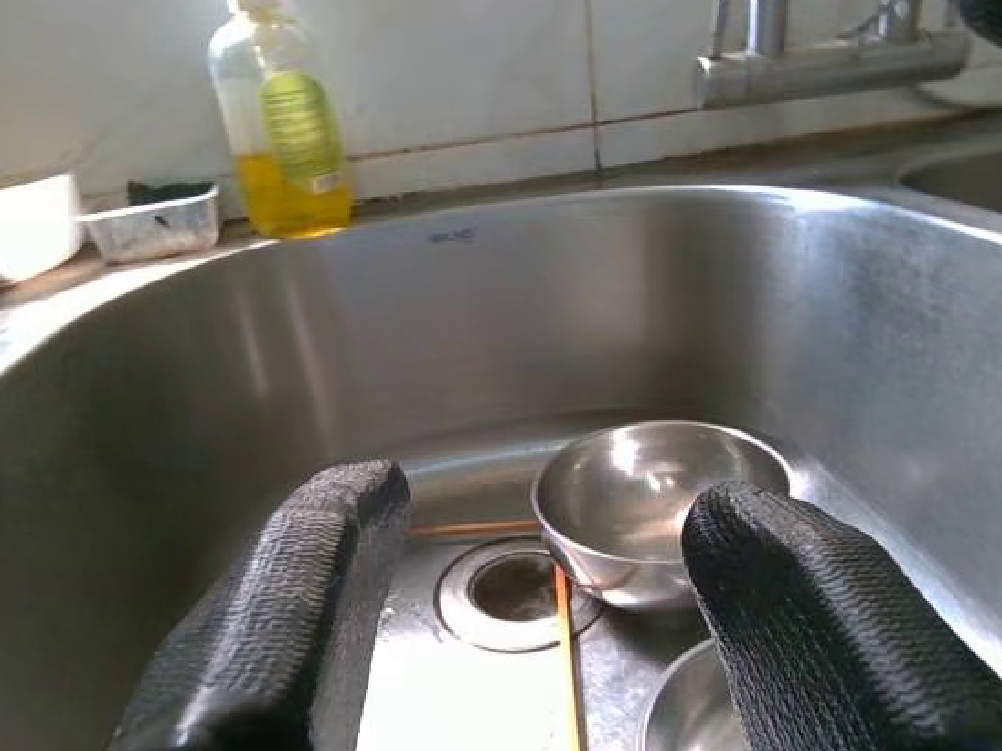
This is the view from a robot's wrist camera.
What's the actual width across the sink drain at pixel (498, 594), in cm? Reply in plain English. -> About 7.6 cm, judging by the image.
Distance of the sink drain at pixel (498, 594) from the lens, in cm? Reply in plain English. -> Looks like 48.0 cm.
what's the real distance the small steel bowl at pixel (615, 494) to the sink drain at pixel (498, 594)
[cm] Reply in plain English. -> The distance is about 9.9 cm.
